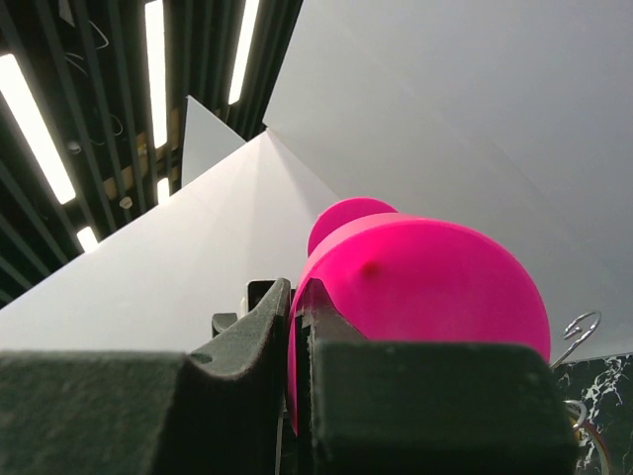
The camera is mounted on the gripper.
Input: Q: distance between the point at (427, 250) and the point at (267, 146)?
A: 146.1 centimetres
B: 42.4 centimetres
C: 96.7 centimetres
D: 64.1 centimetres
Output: C
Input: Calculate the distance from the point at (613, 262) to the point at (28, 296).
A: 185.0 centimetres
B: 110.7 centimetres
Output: B
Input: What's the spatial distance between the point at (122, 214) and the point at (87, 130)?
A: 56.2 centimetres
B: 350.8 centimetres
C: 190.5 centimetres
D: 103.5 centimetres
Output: D
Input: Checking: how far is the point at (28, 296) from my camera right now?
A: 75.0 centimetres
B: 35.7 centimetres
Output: A
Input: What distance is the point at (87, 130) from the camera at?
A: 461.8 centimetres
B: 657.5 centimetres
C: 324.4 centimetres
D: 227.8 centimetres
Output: D
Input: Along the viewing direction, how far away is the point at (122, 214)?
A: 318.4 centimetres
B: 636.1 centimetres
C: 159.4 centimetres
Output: A
